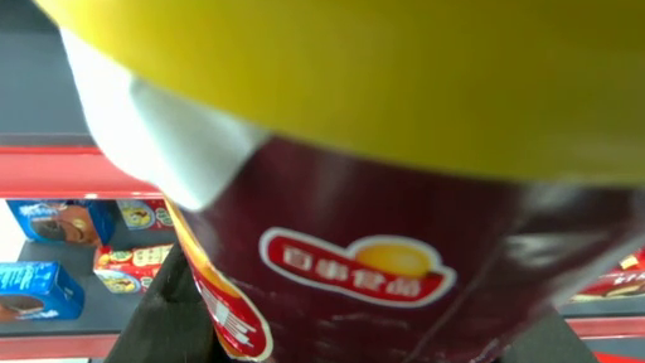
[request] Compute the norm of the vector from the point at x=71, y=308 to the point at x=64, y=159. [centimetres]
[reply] Somewhere around 39.5 centimetres.
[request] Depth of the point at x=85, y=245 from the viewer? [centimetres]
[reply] 63.3 centimetres.
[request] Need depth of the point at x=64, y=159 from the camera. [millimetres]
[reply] Close to 270 millimetres.
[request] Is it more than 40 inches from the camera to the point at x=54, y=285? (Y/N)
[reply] N
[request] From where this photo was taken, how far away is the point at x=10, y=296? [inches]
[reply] I'd say 20.6 inches.
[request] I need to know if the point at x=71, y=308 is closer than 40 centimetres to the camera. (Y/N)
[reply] N
